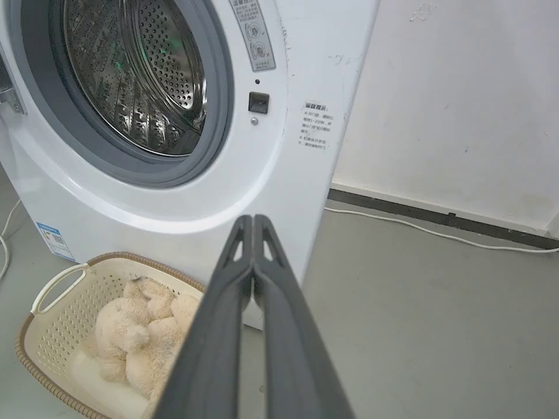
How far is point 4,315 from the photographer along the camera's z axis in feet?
1.789

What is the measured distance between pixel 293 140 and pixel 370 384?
20.02 inches

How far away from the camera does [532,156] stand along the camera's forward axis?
2.536 ft

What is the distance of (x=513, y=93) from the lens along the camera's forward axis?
701 millimetres

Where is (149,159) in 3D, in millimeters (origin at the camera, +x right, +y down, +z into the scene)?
(-234, -90, 487)

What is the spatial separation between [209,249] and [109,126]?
11.90 inches

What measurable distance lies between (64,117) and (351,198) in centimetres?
81.4

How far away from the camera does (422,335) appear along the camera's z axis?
25.98 inches

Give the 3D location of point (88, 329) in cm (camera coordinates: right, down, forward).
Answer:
(-38.5, 24.4, 52.9)

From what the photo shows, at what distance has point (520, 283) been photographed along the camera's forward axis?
0.804m

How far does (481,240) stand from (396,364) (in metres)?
0.526

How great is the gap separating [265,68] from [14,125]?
454 mm

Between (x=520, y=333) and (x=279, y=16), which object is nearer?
(x=279, y=16)

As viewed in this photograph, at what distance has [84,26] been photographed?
1.356ft

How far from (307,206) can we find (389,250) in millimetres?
571

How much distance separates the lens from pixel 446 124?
0.776 metres

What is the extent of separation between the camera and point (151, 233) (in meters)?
0.479

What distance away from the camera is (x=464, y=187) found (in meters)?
0.863

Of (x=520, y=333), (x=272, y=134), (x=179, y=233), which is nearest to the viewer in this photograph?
(x=272, y=134)

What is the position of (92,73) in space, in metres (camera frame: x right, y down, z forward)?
(-0.329, -0.242, 0.458)

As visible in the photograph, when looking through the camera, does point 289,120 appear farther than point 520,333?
No

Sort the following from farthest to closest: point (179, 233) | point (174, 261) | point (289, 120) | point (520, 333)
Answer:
1. point (520, 333)
2. point (174, 261)
3. point (179, 233)
4. point (289, 120)
